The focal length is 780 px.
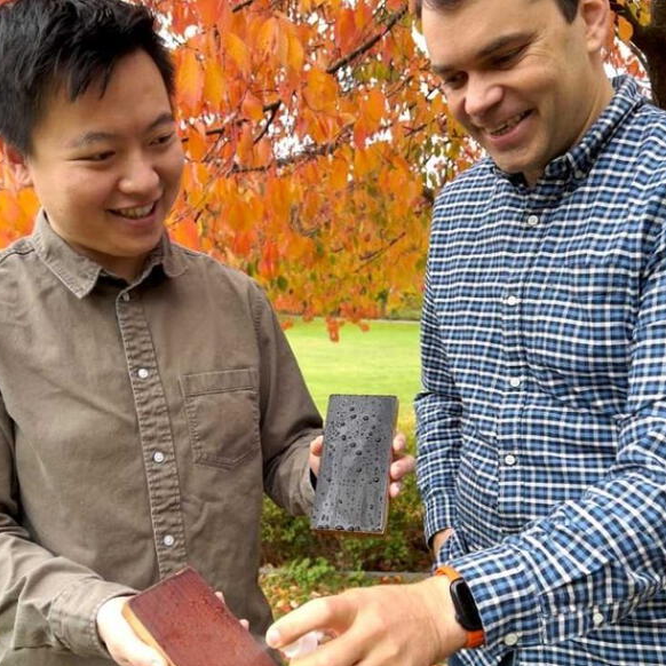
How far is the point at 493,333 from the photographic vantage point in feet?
5.85

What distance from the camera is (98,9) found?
5.17 feet

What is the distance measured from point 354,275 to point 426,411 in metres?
4.33

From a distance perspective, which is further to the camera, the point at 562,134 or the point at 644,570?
the point at 562,134

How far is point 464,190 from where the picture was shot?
2021mm

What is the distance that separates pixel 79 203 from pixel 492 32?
2.95 ft

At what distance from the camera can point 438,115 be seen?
15.7 ft

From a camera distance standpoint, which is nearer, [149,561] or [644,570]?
[644,570]

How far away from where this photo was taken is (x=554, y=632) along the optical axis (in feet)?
4.30

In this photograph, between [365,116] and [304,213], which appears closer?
[365,116]

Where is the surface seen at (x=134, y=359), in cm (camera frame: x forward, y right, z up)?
(167, -43, -6)

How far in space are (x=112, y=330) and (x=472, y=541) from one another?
0.98m

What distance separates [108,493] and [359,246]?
4537 mm

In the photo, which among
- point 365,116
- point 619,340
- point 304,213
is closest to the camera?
point 619,340

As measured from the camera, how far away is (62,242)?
66.2 inches

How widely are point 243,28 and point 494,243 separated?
161 centimetres

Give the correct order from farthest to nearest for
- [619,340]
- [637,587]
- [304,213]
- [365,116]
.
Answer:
1. [304,213]
2. [365,116]
3. [619,340]
4. [637,587]

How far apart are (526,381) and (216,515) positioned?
0.73 meters

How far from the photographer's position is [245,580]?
1757 millimetres

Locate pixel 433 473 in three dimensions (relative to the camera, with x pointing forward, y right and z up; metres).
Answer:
(2.04, 0.26, -0.37)

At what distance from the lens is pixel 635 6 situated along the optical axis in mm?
4445

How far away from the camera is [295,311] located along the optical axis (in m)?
8.55

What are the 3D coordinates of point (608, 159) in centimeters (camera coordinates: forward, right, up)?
(162, 57, 36)
